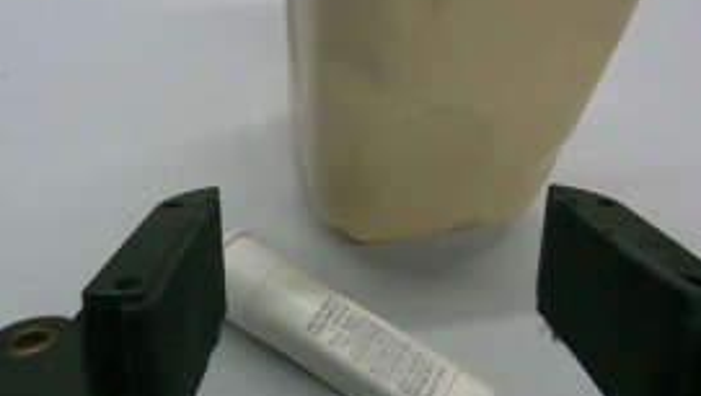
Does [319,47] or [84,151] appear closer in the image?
[319,47]

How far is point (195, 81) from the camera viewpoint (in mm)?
250

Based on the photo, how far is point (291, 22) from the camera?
17.7cm

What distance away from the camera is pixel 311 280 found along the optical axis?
166 millimetres

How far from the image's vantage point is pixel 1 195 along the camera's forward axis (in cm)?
20.4

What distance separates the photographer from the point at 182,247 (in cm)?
8.1

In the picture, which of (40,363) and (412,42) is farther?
(412,42)

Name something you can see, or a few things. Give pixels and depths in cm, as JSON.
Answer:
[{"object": "cup", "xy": [451, 71], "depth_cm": 13.5}, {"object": "small white printed tube", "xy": [360, 348], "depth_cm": 15.5}]

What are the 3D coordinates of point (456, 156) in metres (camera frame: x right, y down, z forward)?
(0.030, -0.012, 0.161)

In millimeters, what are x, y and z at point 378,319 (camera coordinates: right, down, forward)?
(8, 35, 161)

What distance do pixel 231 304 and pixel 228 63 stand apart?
5.33 inches

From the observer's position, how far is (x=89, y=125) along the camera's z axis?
229mm

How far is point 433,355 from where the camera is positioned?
0.157 metres

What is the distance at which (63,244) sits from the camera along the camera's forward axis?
0.193 metres

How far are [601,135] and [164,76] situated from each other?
19.5 centimetres

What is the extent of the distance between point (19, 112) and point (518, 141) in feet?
0.660

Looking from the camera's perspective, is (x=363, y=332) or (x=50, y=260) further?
(x=50, y=260)

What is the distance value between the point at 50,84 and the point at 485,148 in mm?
193
